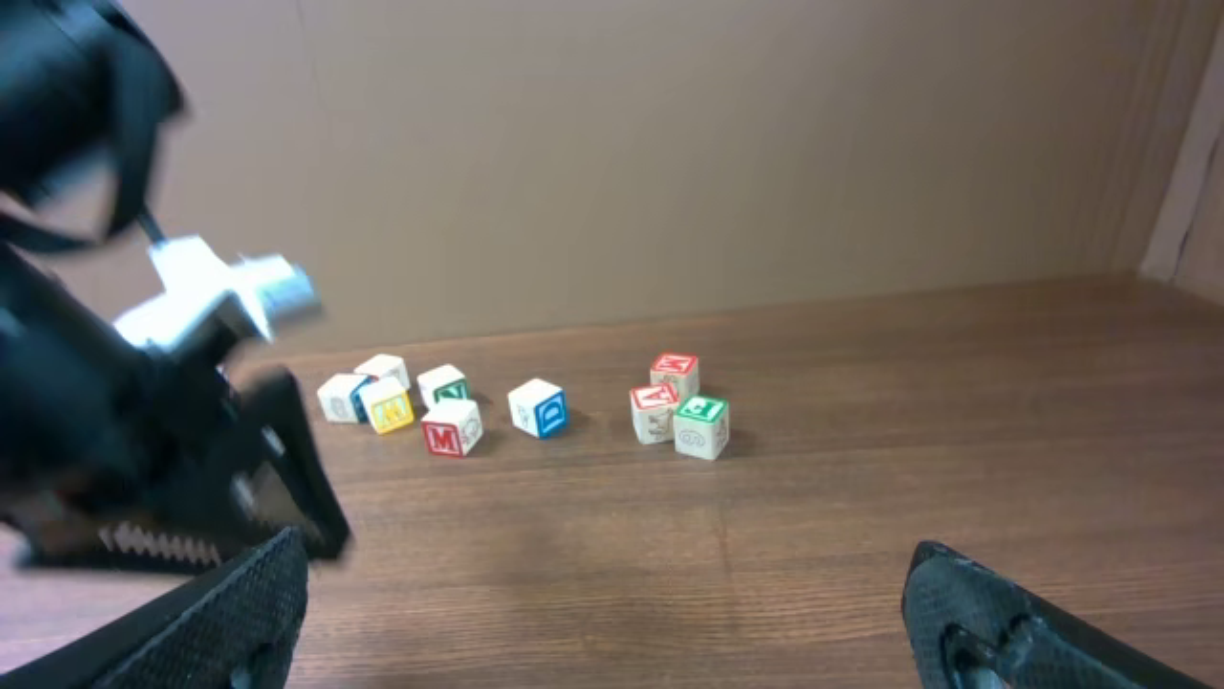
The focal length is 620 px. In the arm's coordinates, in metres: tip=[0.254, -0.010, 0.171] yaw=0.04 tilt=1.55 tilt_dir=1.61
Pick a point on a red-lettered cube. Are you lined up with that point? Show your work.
Red-lettered cube: at (674, 370)
Where the gripper would land if lowered straight down: below the picture
Gap right in the picture ~ 0.036 m
Gap up in the picture ~ 0.348 m
Picture right, in the arm's axes = (cos(yaw), sin(yaw)) = (cos(0.04), sin(0.04)) = (0.999, 0.040)
Picture up, in the arm's axes = (-sin(yaw), cos(yaw)) = (-0.040, 0.999)
Move = gap right * picture right + gap up * picture up = 0.036 * (0.999, 0.040) + 0.348 * (-0.040, 0.999) = (0.022, 0.349) m
Target = tip + move = (0.254, -0.010) + (0.022, 0.349) = (0.276, 0.339) m
Distance to move = sqrt(0.022**2 + 0.349**2) = 0.350 m
Lined up (within 0.02 m)? 0.350 >= 0.02, so no
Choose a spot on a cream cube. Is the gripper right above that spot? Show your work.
Cream cube: at (538, 399)
Where the gripper would land if lowered straight down: below the picture
Gap right in the picture ~ -0.066 m
Gap up in the picture ~ 0.323 m
Picture right, in the arm's axes = (cos(yaw), sin(yaw)) = (cos(0.04), sin(0.04)) = (0.999, 0.040)
Picture up, in the arm's axes = (-sin(yaw), cos(yaw)) = (-0.040, 0.999)
Move = gap right * picture right + gap up * picture up = -0.066 * (0.999, 0.040) + 0.323 * (-0.040, 0.999) = (-0.079, 0.320) m
Target = tip + move = (0.254, -0.010) + (-0.079, 0.320) = (0.175, 0.310) m
Distance to move = sqrt((-0.079)**2 + 0.320**2) = 0.330 m
Lined up (within 0.02 m)? 0.330 >= 0.02, so no
